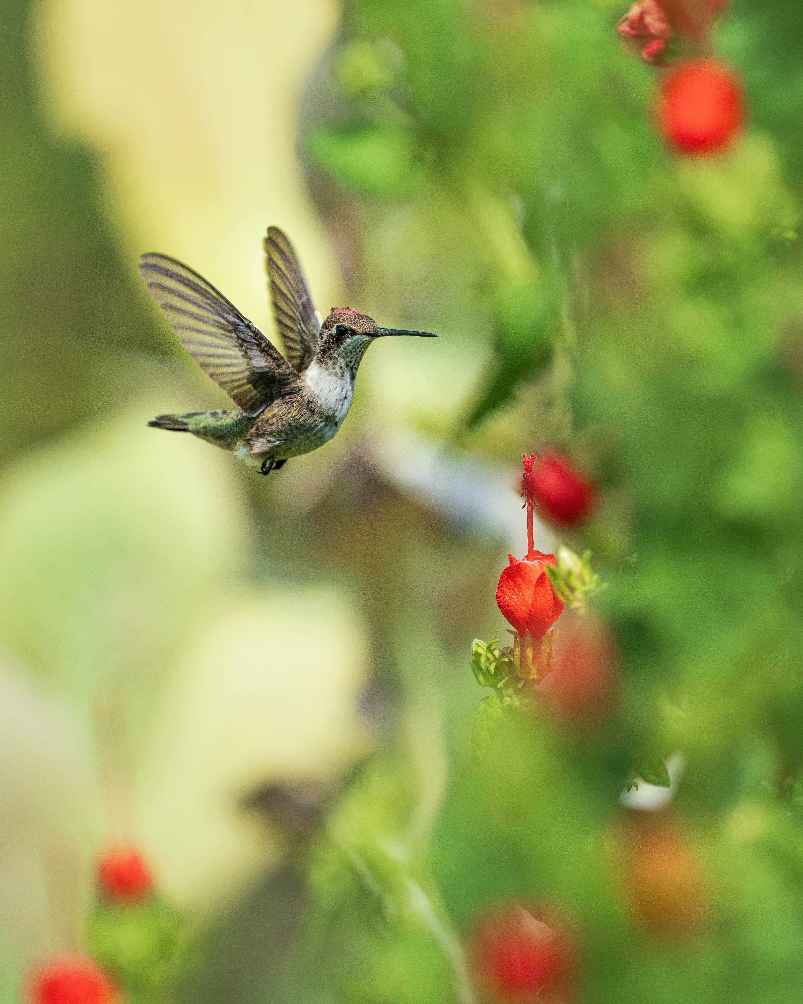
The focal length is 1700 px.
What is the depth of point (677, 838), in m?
0.382
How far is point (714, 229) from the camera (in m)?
0.461
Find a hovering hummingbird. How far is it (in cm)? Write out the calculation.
Location: (256, 366)
Endpoints: (144, 255), (338, 426)
Apparent span = √((338 − 144)² + (426 − 255)²) = 259 px
True span ≈ 7.6 cm
Distance from the camera = focal length × true span / apparent span = 1700 × 7.6 / 259 = 49.9 cm
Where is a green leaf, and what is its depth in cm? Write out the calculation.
Location: (517, 339)
Endpoints: (473, 428), (553, 273)
Apparent span = √((553 − 473)² + (428 − 273)²) = 174 px
True span ≈ 5.3 cm
Distance from the camera = focal length × true span / apparent span = 1700 × 5.3 / 174 = 51.8 cm
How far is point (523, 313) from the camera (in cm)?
51.5
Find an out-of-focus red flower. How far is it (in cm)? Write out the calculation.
Location: (664, 876)
Endpoints: (644, 813), (682, 933)
Apparent span = √((682 − 644)² + (933 − 813)²) = 126 px
True span ≈ 2.8 cm
Distance from the camera = focal length × true span / apparent span = 1700 × 2.8 / 126 = 37.8 cm
